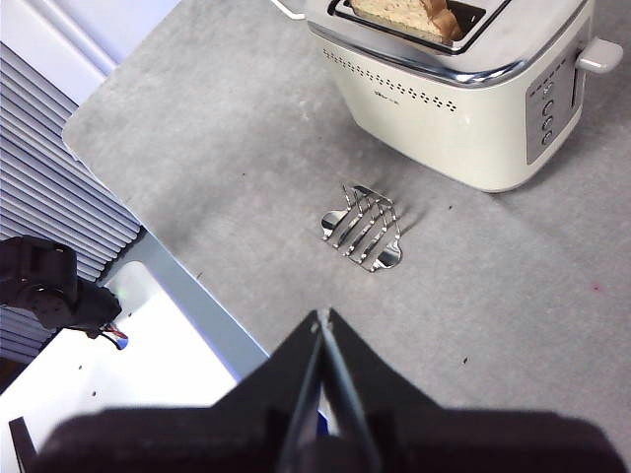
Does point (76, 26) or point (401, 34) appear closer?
point (401, 34)

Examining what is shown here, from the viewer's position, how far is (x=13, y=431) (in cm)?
58.3

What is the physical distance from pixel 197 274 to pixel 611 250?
46.4cm

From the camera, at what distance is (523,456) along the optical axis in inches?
2.08

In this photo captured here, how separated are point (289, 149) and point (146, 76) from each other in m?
0.407

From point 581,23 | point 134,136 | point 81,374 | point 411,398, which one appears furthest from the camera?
point 134,136

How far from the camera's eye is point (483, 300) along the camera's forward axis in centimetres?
43.4

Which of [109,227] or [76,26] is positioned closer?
[76,26]

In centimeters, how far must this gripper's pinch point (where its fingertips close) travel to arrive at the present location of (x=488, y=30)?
31.2

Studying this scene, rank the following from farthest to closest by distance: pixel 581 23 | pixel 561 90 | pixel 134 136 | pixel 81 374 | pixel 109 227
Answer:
pixel 109 227
pixel 134 136
pixel 81 374
pixel 561 90
pixel 581 23

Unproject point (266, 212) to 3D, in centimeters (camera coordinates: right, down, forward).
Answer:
(-7.5, -3.0, 58.8)

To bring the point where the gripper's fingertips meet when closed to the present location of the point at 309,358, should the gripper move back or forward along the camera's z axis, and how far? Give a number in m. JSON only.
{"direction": "back", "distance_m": 0.026}

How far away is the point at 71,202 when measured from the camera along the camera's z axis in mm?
1570

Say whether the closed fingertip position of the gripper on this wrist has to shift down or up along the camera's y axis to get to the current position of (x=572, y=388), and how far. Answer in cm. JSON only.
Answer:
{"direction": "down", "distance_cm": 9.9}

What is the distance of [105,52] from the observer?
1.348 m

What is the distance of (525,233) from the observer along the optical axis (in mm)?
447

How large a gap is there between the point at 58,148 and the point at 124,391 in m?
1.172

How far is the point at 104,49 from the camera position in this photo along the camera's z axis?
4.397 ft

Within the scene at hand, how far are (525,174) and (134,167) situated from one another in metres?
0.593

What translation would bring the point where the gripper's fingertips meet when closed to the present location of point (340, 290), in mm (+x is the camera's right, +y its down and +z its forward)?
(18, 32, 373)

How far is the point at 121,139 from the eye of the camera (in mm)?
785

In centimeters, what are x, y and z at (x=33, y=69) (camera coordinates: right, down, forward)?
(-82.1, -46.9, 125.8)

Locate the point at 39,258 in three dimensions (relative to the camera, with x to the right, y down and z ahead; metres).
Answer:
(-0.306, 0.026, 0.483)

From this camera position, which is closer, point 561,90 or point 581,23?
point 581,23

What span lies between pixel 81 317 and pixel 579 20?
1.945 feet

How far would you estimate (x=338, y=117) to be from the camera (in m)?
0.616
